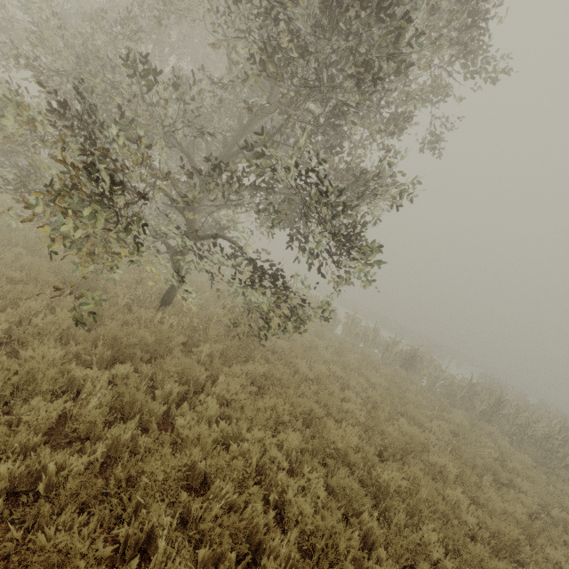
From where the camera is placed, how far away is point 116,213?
4.09 metres

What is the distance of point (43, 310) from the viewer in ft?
18.2

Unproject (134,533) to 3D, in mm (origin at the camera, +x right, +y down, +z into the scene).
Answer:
(-1426, 2375, 2709)

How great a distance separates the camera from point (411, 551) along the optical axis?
384 cm

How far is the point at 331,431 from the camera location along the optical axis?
5.32m

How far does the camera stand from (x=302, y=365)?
8.19m

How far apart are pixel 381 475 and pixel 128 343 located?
4.94 meters

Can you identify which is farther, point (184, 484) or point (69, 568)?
point (184, 484)

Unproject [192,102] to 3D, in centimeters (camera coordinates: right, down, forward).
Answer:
(-338, -669, 1046)

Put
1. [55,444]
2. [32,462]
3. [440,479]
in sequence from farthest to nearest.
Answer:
[440,479] → [55,444] → [32,462]

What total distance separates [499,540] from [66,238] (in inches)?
322

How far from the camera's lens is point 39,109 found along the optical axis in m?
6.52

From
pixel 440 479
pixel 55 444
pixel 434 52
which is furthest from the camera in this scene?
pixel 440 479

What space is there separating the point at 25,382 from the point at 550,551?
8.99 metres

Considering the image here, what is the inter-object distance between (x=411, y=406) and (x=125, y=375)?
28.7 feet

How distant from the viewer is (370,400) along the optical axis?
868cm

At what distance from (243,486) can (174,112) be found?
38.4 feet

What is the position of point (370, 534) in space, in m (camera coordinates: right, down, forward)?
(1.20, 3.49, 3.96)

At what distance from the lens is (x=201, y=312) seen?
9164 mm

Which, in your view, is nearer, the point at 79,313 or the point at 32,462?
the point at 32,462

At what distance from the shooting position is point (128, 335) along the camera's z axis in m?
5.59

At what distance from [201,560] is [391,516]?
3.18m
